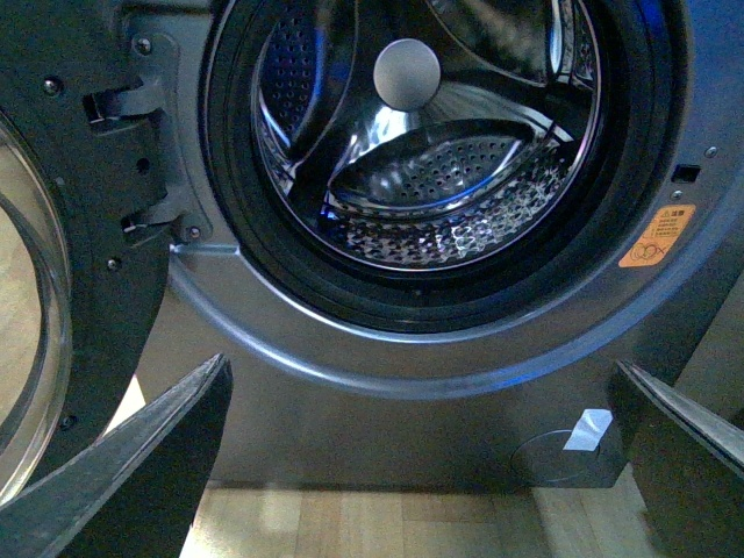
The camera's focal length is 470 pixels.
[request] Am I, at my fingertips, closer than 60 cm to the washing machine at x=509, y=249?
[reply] Yes
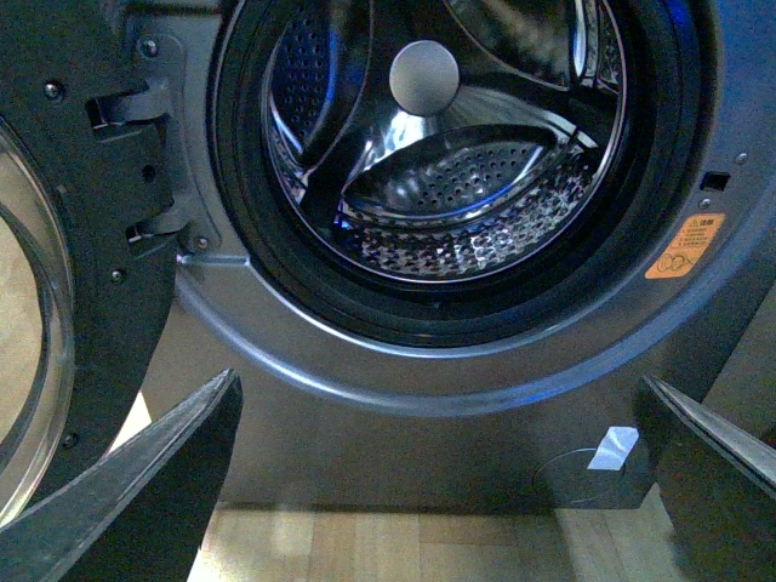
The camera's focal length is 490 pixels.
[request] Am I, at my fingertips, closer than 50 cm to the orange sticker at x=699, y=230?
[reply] Yes
